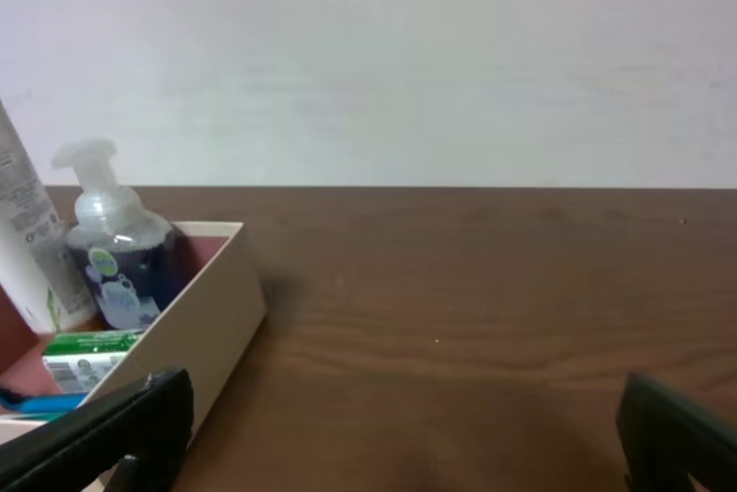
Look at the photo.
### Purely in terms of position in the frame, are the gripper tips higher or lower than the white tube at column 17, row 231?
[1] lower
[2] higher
1

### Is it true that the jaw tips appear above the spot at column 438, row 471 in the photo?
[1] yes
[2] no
1

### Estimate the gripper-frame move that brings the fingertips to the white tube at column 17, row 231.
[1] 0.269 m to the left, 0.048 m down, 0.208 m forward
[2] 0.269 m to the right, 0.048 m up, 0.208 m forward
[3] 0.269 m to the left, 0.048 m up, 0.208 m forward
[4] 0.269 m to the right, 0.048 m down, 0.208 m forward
1

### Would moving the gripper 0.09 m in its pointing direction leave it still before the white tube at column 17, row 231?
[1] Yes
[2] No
1

